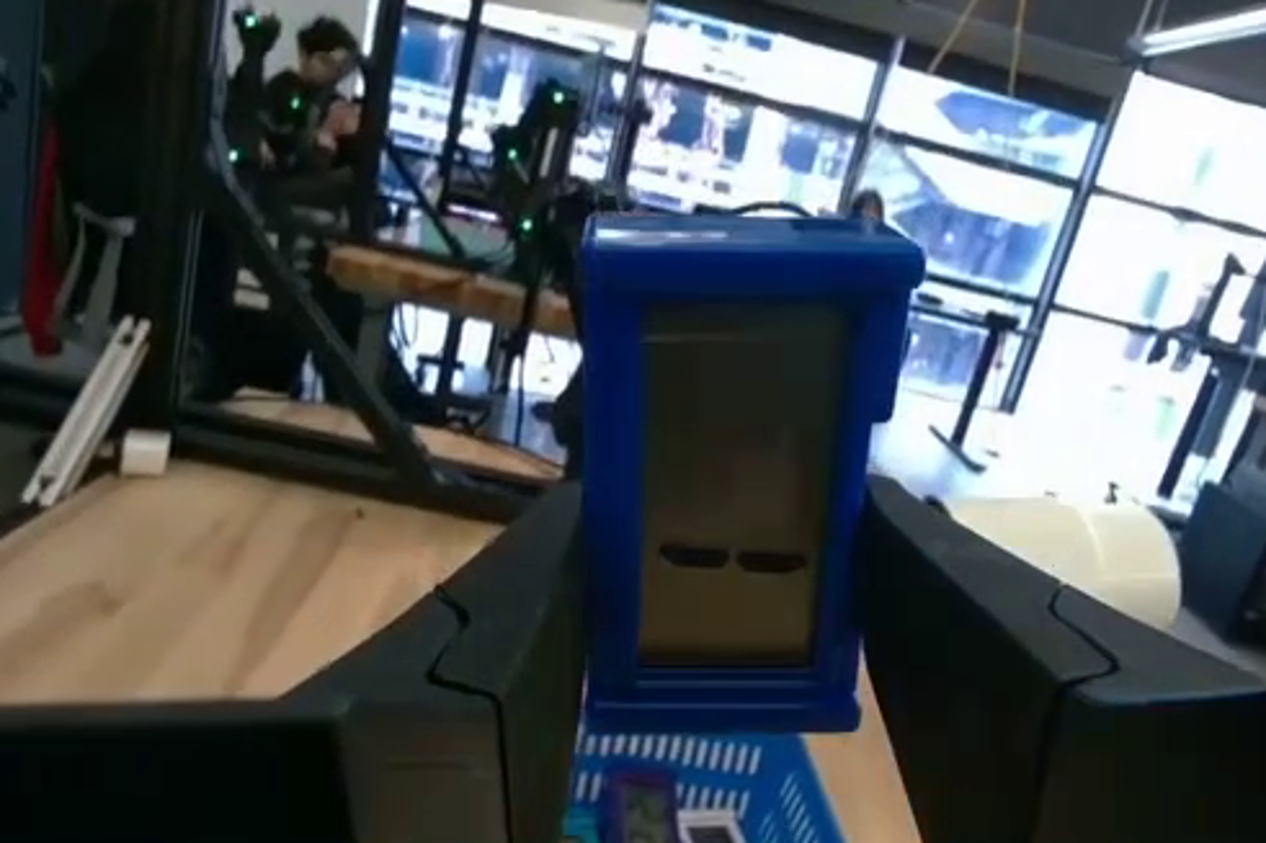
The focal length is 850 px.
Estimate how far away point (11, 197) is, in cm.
283.6
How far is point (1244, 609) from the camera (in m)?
2.835
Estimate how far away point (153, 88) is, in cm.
60.0
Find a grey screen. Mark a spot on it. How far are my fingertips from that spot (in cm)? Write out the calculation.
Where the fingertips would meet: at (737, 527), depth: about 10.9 cm
Grey screen: at (728, 475), depth: about 10.2 cm
Forward = object depth - fingertip depth = 10.2 - 10.9 = -0.7 cm
Right of the fingertips: about -0.2 cm
Down from the fingertips: about -0.7 cm
Total distance = sqrt(forward^2 + right^2 + down^2) = sqrt((-0.7)^2 + (-0.2)^2 + (-0.7)^2) = 1.0 cm
